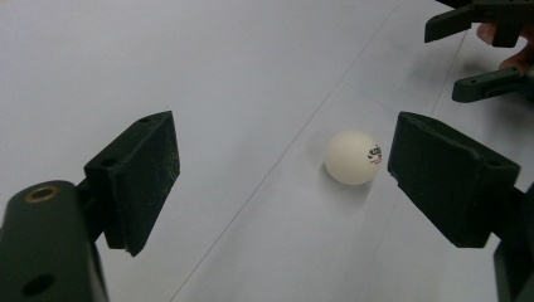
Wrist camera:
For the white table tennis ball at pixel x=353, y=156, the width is 3.7 cm.
